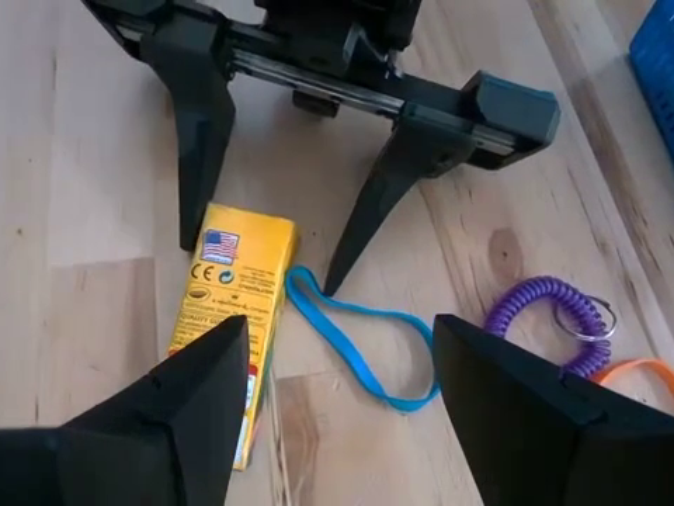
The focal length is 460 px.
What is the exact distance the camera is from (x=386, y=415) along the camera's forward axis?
7.00 inches

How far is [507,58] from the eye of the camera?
25.8 centimetres

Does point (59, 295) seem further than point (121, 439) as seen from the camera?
Yes

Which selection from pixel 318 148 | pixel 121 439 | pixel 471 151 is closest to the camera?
pixel 121 439

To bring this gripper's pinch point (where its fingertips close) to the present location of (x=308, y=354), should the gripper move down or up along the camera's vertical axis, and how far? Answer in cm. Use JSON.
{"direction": "down", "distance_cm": 2.2}

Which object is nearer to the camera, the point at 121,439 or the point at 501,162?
the point at 121,439

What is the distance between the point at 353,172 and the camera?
216 millimetres

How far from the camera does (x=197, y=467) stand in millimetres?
67

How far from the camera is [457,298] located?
201 millimetres

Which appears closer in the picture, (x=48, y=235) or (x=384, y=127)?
(x=48, y=235)

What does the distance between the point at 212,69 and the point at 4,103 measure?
0.12 metres

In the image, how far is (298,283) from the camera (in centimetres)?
19.1

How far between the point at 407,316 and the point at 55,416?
14.0 cm

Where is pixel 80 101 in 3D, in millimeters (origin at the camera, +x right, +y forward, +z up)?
(-122, 208, 72)

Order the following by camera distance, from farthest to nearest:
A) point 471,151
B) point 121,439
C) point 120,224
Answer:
point 120,224
point 471,151
point 121,439

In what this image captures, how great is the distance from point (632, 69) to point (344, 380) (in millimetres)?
243

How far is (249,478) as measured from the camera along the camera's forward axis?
162 millimetres

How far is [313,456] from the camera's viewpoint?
16.8 cm

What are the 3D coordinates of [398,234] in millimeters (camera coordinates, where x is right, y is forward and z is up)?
(27, 208, 9)

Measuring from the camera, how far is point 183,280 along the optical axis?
0.18 metres

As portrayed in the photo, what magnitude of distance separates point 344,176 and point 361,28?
68mm

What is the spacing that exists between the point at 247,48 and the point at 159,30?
3.4cm

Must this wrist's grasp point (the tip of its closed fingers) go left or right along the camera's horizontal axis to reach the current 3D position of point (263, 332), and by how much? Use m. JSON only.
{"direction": "left", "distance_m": 0.031}

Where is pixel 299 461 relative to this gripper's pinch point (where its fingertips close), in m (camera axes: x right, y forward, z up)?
(-0.017, 0.057, -0.058)

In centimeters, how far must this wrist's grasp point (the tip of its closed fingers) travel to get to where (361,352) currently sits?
7.9

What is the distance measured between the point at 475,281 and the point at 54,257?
17.9cm

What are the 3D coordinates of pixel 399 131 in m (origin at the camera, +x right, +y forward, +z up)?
(0.022, 0.167, 0.044)
